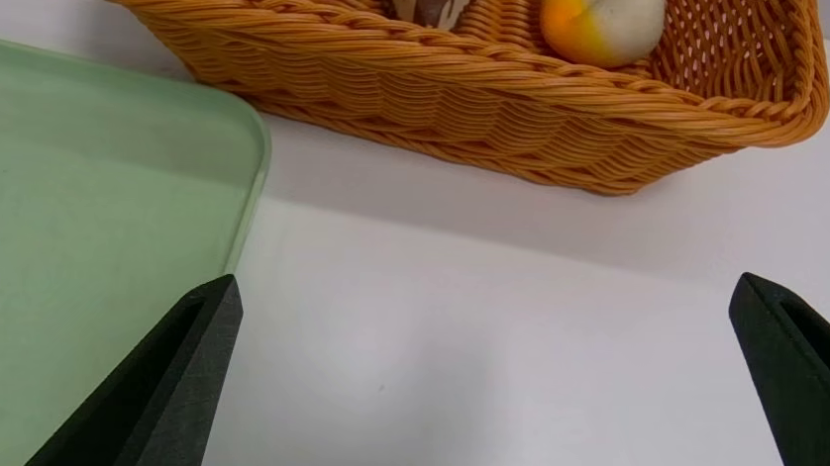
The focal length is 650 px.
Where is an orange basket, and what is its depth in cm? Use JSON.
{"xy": [279, 33], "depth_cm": 21.7}
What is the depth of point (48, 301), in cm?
24.5
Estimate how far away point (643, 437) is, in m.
0.263
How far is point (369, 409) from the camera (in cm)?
25.0
